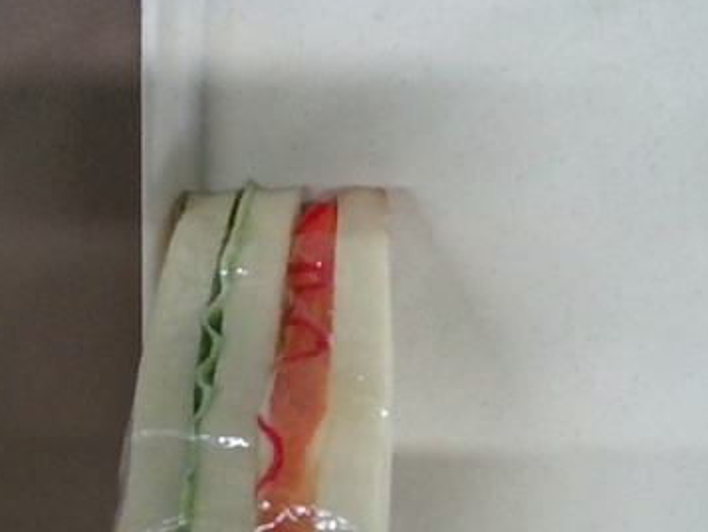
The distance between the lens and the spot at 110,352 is 19.9 centimeters.
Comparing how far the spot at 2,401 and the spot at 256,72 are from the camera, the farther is the spot at 2,401.
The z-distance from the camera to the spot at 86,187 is 18.8 centimeters.
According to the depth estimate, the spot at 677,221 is 17.9 centimeters from the camera.
